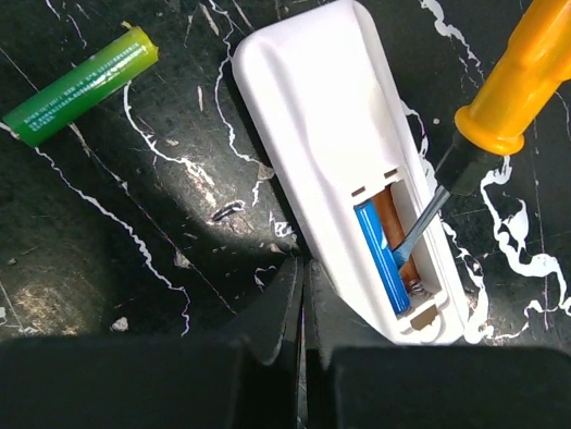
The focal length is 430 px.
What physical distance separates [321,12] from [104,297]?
0.11m

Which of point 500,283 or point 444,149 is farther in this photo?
point 500,283

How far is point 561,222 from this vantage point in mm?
202

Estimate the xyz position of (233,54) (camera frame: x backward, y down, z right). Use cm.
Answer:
(-13.6, -5.1, -1.7)

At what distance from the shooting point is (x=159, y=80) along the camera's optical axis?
13.0cm

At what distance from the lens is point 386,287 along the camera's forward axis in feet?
0.48

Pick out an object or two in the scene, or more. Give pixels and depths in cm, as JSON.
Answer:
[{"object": "orange-handled screwdriver", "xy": [540, 52], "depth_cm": 9.2}, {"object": "blue battery", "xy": [381, 259], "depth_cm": 14.3}, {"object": "green battery", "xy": [83, 84], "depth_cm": 11.4}]

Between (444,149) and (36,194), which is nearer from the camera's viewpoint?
(36,194)

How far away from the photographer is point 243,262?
146 millimetres

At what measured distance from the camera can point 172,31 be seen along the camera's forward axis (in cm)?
12.9

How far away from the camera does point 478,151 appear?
111mm

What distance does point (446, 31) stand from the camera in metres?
0.16

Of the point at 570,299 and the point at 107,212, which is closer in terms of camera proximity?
the point at 107,212

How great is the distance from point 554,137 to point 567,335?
105 millimetres

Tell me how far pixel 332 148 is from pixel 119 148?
0.211ft

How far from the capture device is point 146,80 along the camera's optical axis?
128 millimetres

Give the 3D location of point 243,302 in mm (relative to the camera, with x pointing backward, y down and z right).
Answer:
(-100, 21, -10)

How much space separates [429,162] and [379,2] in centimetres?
6.3
